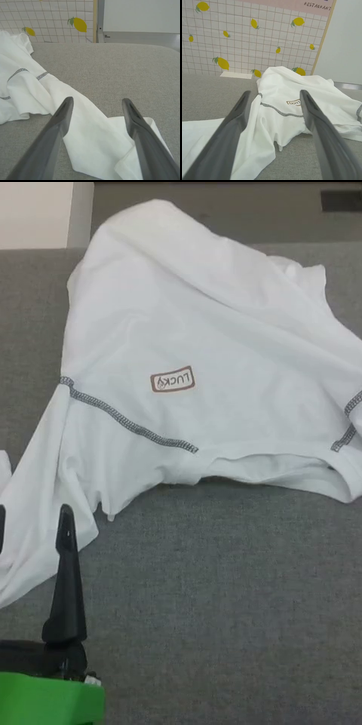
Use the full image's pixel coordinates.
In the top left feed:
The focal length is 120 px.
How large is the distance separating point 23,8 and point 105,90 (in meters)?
0.781

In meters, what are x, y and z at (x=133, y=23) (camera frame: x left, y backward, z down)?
(-0.329, -0.906, -0.500)

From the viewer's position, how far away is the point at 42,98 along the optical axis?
8.26 inches

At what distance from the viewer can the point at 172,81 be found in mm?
271

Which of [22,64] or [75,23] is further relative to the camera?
[75,23]

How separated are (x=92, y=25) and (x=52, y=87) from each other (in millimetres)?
677

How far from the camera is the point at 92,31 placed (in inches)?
31.10

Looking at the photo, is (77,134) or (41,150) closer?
(41,150)

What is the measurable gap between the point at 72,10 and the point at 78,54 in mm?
531

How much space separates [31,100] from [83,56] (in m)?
0.169

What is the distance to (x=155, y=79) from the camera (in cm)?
26.8

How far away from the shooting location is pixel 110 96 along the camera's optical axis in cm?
23.0

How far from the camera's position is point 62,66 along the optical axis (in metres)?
0.283

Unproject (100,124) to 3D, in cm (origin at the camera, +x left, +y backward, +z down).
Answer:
(-1.7, -18.5, 5.3)

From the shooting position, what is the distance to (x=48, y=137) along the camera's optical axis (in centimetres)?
7.1

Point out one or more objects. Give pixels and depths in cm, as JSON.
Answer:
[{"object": "cuff", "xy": [103, 140], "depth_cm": 17.6}]

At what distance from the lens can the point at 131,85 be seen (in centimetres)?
25.0

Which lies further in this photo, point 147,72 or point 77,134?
point 147,72
